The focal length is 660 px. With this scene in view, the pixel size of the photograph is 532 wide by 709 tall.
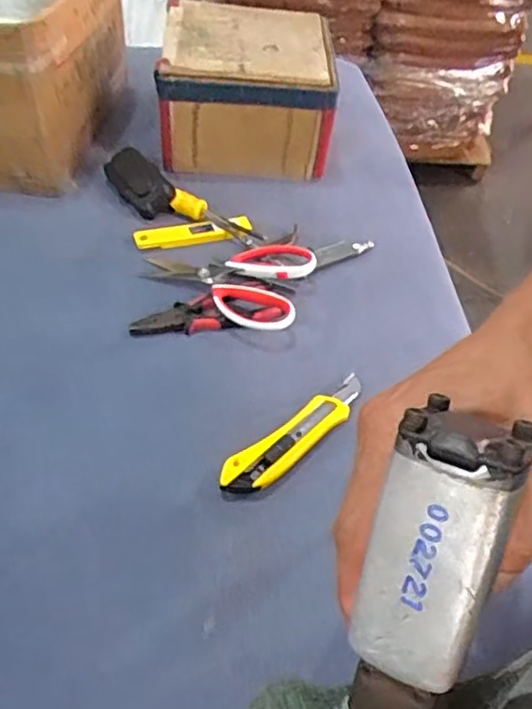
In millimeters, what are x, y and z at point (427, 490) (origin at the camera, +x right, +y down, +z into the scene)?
(52, 44, 209)

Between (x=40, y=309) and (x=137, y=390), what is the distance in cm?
15.0

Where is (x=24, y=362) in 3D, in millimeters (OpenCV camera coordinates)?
(-234, 8, 641)

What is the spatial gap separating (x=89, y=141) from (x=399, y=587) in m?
0.732

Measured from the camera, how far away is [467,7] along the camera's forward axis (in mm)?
1749

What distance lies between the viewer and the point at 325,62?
0.808 metres

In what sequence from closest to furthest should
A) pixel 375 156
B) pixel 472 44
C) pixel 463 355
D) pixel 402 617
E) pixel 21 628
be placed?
pixel 402 617, pixel 463 355, pixel 21 628, pixel 375 156, pixel 472 44

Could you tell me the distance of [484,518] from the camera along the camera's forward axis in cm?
20.3

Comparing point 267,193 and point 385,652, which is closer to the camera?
point 385,652

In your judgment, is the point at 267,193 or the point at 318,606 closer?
the point at 318,606

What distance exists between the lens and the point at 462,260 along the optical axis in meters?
1.916

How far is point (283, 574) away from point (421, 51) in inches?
68.81

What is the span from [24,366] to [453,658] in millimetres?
524

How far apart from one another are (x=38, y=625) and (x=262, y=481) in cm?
19.4

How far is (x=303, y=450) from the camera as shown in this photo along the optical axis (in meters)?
0.562

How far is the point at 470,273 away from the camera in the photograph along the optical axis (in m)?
1.887

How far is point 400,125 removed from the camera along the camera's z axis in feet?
6.537

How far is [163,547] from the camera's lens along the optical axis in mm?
503

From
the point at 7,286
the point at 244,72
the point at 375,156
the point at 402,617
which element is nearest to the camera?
the point at 402,617

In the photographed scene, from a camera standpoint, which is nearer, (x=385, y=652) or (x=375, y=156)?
(x=385, y=652)

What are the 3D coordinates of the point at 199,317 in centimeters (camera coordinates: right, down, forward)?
(-6.6, -3.6, 65.8)

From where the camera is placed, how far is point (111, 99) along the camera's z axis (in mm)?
947

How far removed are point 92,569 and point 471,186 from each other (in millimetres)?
2032
